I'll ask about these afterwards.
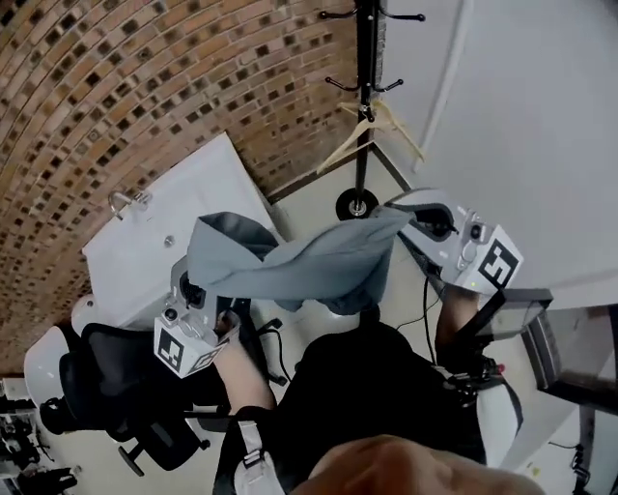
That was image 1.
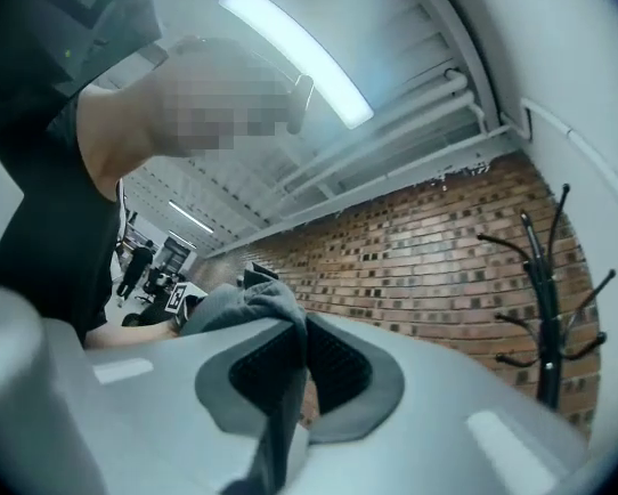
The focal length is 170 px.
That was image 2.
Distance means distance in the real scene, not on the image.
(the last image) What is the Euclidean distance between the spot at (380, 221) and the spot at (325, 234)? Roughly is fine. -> 53 cm.
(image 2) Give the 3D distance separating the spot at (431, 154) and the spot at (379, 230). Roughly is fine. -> 63 cm.
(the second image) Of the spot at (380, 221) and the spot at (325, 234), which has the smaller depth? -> The spot at (380, 221).
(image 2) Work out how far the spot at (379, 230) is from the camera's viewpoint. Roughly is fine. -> 112 cm.
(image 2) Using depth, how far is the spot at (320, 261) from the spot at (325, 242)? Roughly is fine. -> 19 cm.
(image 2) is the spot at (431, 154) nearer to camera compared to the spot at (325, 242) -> Yep.
